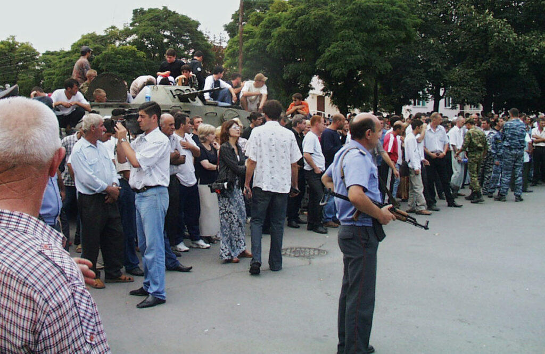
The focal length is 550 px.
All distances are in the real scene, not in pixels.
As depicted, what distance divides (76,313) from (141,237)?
4456mm

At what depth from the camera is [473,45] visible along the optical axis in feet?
122

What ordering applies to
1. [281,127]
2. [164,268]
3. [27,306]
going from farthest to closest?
1. [281,127]
2. [164,268]
3. [27,306]

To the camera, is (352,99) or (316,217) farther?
(352,99)

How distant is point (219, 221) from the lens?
29.2 feet

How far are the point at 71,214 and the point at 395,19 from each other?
3035 cm

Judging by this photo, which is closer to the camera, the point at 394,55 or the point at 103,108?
the point at 103,108

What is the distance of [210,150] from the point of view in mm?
8797

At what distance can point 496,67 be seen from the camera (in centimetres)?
3612

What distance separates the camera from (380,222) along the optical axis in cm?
434

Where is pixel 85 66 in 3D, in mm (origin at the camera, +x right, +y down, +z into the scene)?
(-4282, -2534, 12633)

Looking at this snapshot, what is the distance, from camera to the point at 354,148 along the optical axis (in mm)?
4445

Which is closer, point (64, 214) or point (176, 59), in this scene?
point (64, 214)

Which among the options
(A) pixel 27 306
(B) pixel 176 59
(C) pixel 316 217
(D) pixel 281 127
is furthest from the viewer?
(B) pixel 176 59

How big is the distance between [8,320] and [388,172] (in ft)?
35.8

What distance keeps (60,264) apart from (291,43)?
34336 millimetres

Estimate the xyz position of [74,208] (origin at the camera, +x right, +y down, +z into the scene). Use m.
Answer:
(-3.24, 0.52, 9.02)

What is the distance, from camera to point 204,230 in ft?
29.0

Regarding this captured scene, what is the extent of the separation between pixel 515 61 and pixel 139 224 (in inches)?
1392

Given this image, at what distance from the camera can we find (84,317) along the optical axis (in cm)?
171

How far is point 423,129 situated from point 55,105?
7.76m

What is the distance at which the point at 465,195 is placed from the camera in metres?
14.8

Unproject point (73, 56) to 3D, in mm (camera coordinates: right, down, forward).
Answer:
(-18925, -11421, 52406)
